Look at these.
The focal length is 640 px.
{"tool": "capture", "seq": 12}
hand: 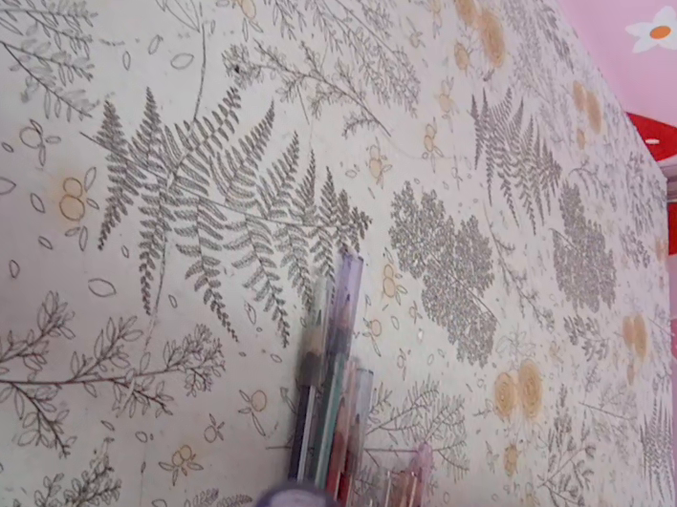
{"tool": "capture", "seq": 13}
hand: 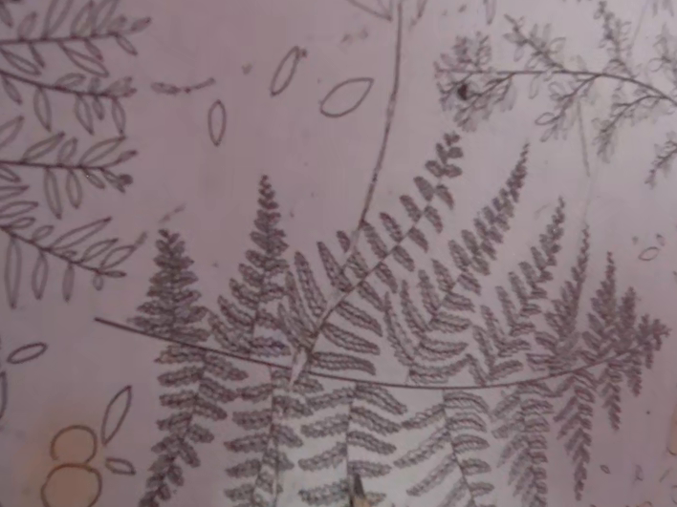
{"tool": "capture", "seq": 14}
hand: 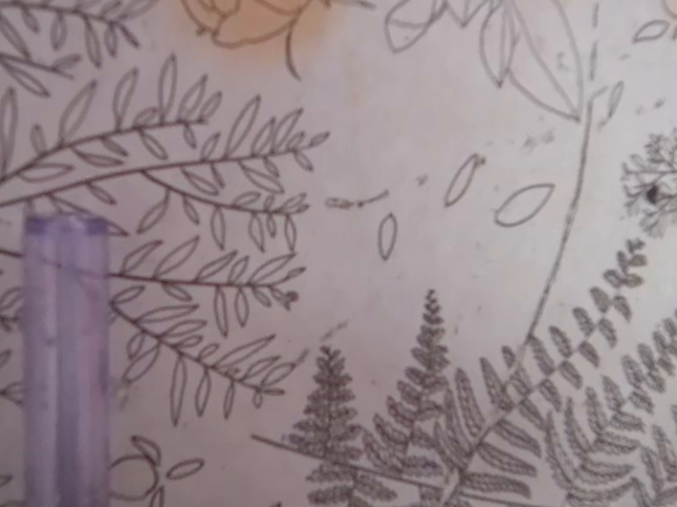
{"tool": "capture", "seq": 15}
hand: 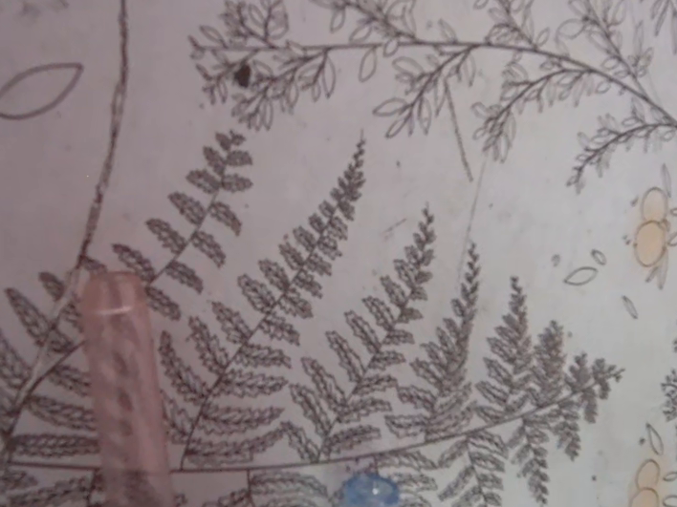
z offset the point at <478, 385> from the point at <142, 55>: 0.04 m
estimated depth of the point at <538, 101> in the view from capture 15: 0.12 m
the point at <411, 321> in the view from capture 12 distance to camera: 0.34 m
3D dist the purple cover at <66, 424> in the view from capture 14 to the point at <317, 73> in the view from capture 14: 0.05 m
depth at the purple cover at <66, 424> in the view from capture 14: 0.07 m
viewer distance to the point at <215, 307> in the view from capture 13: 0.10 m
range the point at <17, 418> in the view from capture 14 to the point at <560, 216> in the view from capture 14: 0.09 m
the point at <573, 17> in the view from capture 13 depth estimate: 0.14 m
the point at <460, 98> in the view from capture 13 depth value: 0.13 m
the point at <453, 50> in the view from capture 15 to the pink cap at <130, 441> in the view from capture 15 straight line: 0.08 m
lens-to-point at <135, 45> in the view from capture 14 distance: 0.07 m
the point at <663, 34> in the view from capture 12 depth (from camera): 0.64 m
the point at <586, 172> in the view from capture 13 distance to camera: 0.15 m
